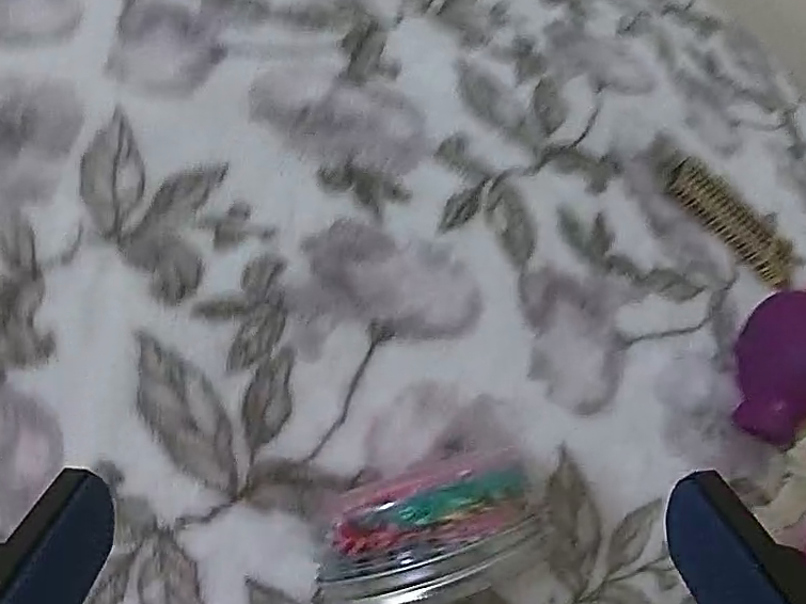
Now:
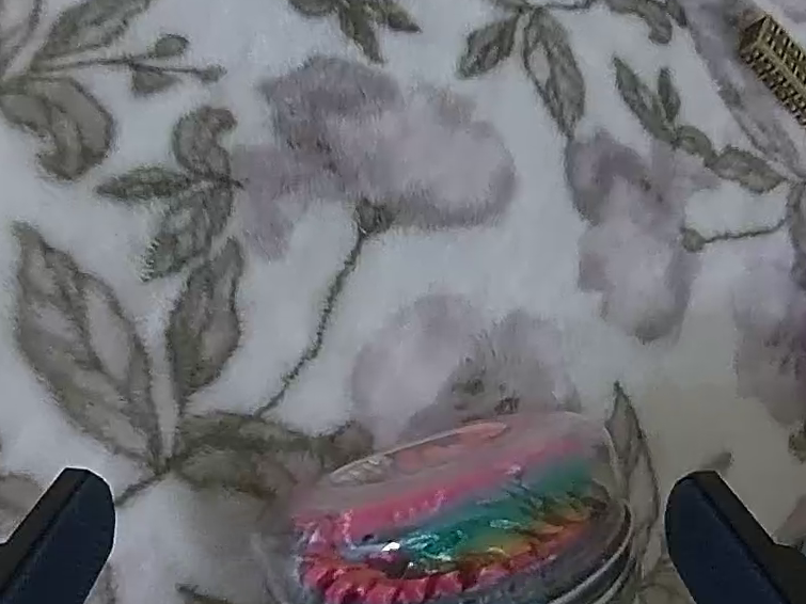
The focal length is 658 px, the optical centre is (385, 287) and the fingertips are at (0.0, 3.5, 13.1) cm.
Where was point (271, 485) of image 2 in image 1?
[312, 509]
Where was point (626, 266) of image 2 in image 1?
[567, 362]
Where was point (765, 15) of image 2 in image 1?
[689, 157]
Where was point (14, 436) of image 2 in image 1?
[134, 472]
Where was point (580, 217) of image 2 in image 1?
[530, 327]
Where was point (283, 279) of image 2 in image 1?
[320, 372]
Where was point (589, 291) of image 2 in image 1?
[538, 380]
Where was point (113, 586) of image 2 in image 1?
[199, 578]
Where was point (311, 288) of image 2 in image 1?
[339, 378]
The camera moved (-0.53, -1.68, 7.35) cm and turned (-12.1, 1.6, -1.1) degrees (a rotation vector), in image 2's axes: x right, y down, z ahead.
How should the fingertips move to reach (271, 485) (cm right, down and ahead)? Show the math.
In image 1: (312, 509)
Lens distortion: small
Corrected for the turn = (312, 509) rotated by (12.1, -1.6, 1.1) degrees = (294, 361)
Parallax in y = 361 − 485 = -124 px
Pixels from centre = 361 − 287 = 74 px
Depth = (focal length × move down − pixels from centre × move ahead) ÷ parallax = (658 × (-1.68) − 74 × 7.35) ÷ (-124) = (-1105.44 − 543.9) ÷ (-124) = -1649.34 ÷ (-124) = 13.3 cm
Right of the camera ≈ -2.4 cm
Down from the camera ≈ 4.2 cm
Offset = (right, down, depth) − fingertips = (-2.4, 4.2, 13.3) − (0.0, 3.5, 13.1) = (-2.4, 0.7, 0.2) cm
Between the fingers? maybe
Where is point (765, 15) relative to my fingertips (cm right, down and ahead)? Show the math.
In image 1: (689, 157)
Lens distortion: too large to triangulate
Estimated depth ≈ 21.5 cm
Right of the camera ≈ 15.3 cm
Down from the camera ≈ -10.9 cm
Offset = (right, down, depth) − fingertips = (15.3, -10.9, 21.5) − (0.0, 3.5, 13.1) = (15.3, -14.4, 8.4) cm
Between the fingers? no
